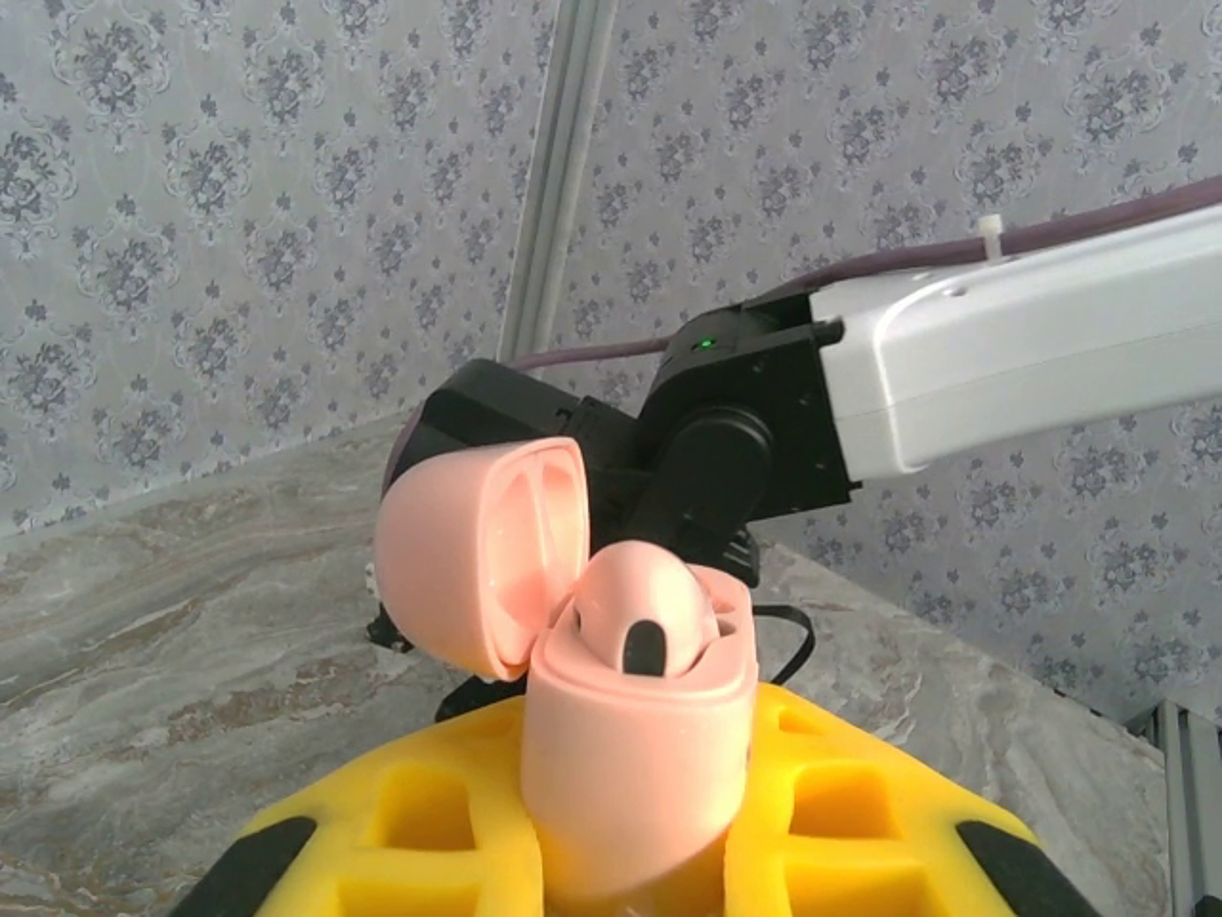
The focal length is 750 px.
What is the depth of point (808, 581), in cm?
66.7
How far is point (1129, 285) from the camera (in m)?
0.187
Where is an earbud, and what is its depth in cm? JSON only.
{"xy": [642, 606], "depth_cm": 6.5}
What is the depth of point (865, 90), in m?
0.620
